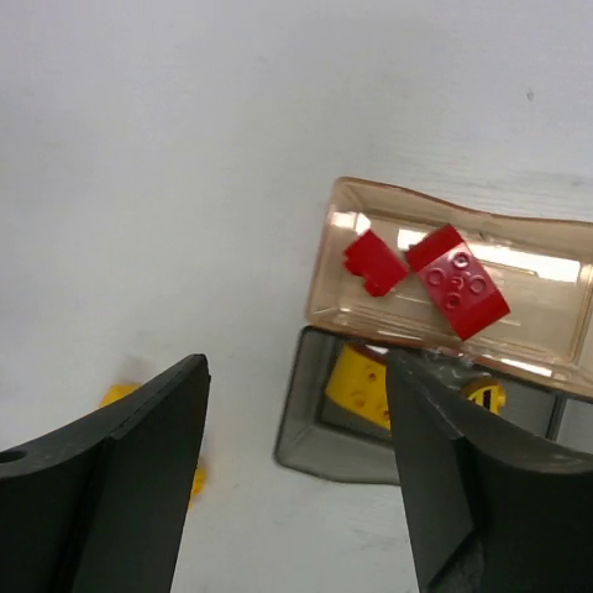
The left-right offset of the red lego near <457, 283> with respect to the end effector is 83 millimeters to the right.
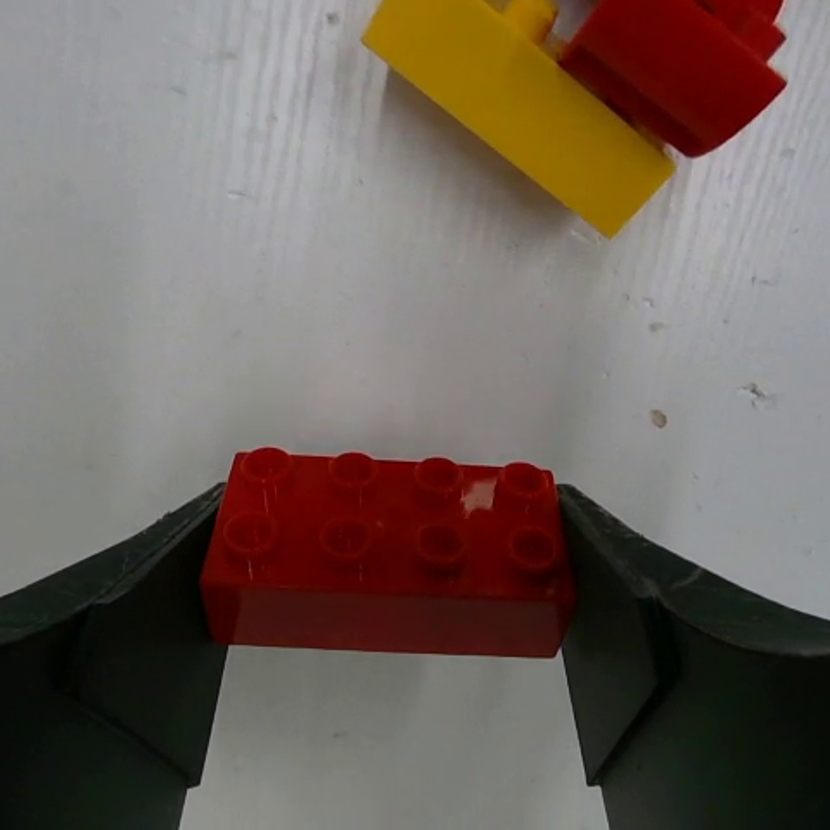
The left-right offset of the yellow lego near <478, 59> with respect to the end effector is 17 millimeters to the right.
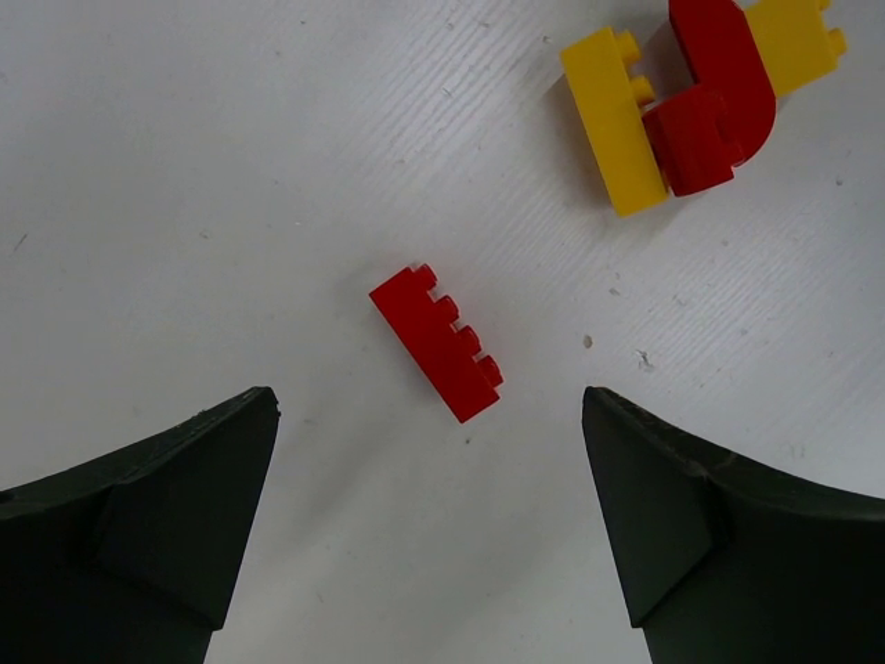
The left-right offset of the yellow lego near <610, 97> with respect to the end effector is 64 millimeters to the right.
